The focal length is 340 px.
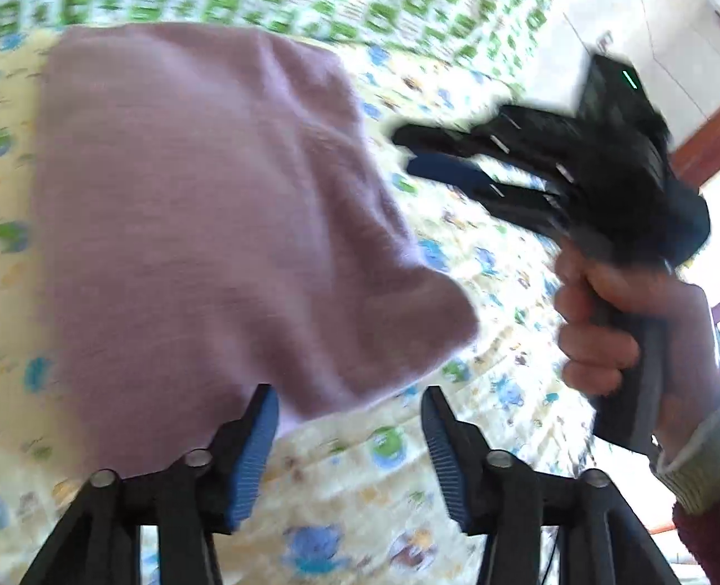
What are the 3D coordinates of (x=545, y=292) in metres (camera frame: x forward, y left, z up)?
(0.405, -0.245, 0.002)

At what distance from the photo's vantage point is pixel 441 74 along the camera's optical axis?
1.410 feet

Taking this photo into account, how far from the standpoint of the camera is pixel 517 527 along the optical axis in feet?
0.170

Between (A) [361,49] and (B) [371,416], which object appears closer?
(B) [371,416]

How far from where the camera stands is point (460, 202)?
0.373 metres

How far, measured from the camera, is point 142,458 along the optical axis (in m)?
0.100

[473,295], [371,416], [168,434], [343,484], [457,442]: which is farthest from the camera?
[473,295]

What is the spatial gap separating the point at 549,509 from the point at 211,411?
0.122 metres

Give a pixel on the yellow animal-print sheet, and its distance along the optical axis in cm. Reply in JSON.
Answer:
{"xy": [334, 531], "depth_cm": 16.3}

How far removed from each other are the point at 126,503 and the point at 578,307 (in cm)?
20.6

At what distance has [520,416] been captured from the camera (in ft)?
0.855

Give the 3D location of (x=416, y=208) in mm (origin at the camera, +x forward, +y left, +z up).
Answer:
(320, -54, 81)

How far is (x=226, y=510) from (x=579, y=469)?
35.6cm

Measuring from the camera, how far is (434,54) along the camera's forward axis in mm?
406

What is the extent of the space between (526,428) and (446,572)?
0.464 ft

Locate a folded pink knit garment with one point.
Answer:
[201, 220]

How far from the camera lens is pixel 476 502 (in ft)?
0.210

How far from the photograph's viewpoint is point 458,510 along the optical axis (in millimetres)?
69

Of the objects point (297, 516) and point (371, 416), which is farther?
point (371, 416)
